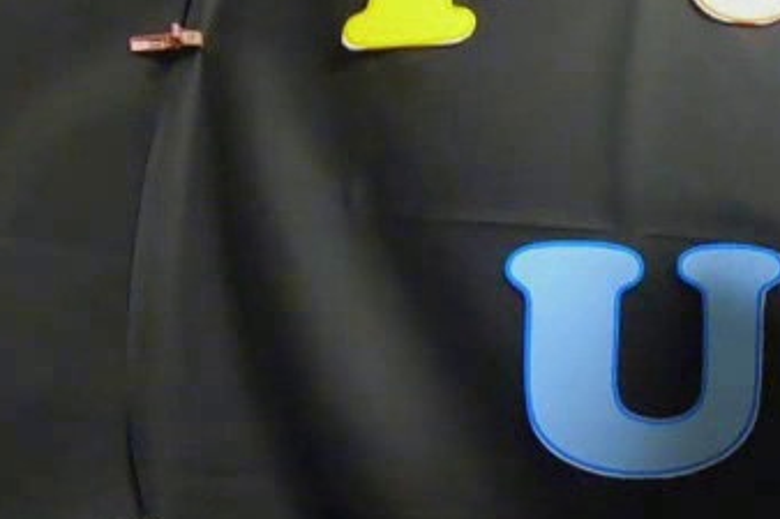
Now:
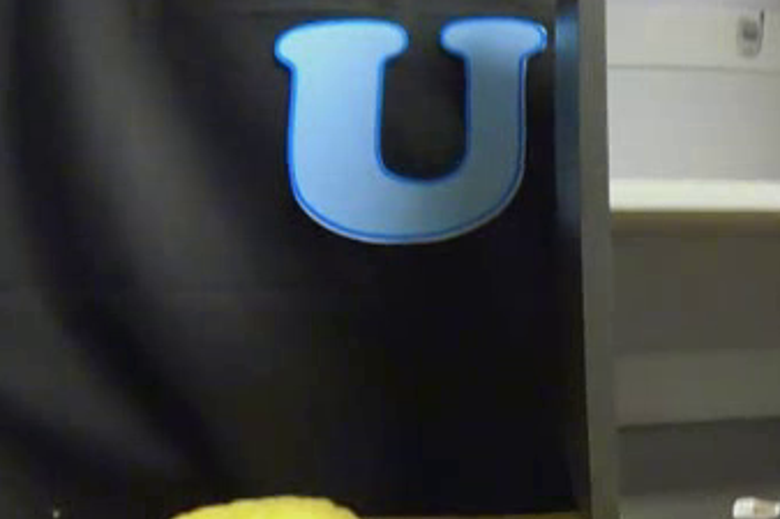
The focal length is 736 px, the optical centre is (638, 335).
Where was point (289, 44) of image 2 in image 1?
[520, 266]
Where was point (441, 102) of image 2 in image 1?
[679, 337]
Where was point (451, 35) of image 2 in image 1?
[688, 263]
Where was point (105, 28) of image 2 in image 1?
[315, 221]
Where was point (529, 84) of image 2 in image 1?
[768, 318]
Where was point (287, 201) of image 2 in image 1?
[525, 432]
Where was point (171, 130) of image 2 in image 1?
[401, 343]
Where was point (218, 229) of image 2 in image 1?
[456, 448]
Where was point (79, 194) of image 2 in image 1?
[306, 397]
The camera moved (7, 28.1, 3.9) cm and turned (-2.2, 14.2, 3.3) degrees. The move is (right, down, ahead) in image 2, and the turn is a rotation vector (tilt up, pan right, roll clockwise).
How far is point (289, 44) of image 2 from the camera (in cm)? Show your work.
Match in image 1: (520, 266)
Lens distortion: too large to triangulate
Depth by eye: about 75.3 cm
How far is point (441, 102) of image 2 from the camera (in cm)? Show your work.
Match in image 1: (679, 337)
Lens distortion: too large to triangulate
Depth by eye: about 80.5 cm
